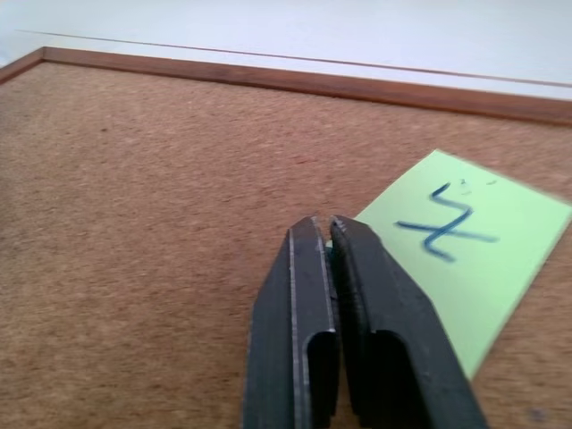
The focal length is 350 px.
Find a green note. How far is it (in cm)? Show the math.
Pixel: (465, 255)
Edge pixels: (374, 200), (523, 293)
Apparent span = sqrt((523 - 374)**2 + (293 - 200)**2) = 176 px
Physical span ~ 5.2 cm
Distance from the camera = focal length * physical span / apparent span = 350 * 5.2 / 176 = 10.3 cm
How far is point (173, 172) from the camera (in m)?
0.147
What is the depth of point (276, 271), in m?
0.077
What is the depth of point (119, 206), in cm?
13.6
